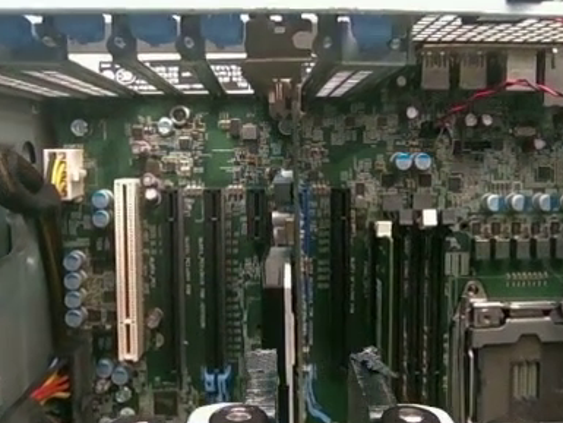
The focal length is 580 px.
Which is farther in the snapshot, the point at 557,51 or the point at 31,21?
the point at 557,51

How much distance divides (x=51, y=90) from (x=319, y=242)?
0.139 metres

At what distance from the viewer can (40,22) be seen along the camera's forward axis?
16.6 cm

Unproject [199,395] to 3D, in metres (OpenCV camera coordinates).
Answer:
(-0.040, 0.091, 0.289)

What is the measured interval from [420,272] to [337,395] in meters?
0.074

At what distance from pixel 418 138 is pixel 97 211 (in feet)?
0.523

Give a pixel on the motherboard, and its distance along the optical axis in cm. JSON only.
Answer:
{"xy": [407, 198], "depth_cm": 28.4}

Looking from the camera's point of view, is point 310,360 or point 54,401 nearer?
point 54,401

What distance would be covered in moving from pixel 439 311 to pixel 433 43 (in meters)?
0.129

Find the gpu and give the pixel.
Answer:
(287,315)

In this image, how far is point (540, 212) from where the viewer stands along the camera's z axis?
0.939 feet

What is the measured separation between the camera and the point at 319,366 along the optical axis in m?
0.288

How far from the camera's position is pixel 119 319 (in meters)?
0.272

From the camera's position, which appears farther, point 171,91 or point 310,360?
point 310,360

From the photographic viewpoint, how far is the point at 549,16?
133 millimetres

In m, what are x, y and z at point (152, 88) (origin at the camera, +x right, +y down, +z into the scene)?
(-0.059, -0.057, 0.264)

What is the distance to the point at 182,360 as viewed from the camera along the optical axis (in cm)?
28.7

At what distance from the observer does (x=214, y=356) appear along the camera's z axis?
0.288m

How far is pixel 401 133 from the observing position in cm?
28.1
